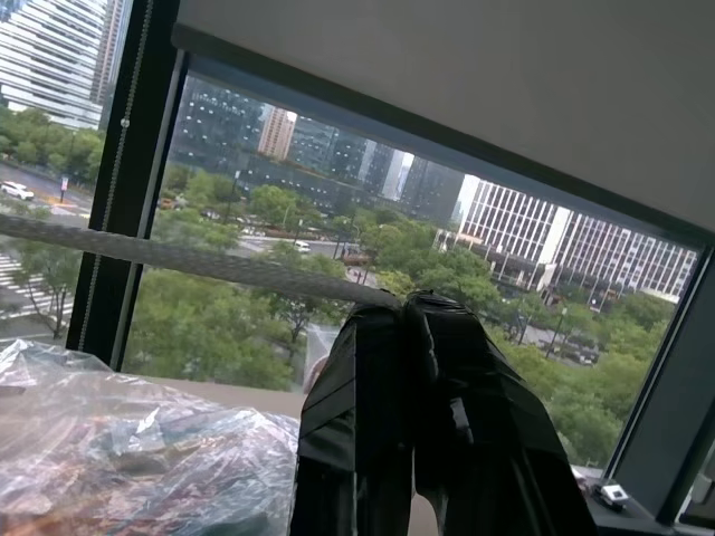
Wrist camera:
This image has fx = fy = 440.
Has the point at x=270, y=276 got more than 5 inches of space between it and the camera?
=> No
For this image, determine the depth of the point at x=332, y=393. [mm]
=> 65 millimeters
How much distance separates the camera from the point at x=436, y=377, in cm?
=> 6 centimeters
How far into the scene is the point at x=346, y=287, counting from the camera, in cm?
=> 8 centimeters
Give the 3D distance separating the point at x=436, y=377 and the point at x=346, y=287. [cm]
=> 3 centimeters
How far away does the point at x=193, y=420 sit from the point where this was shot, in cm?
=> 27 centimeters
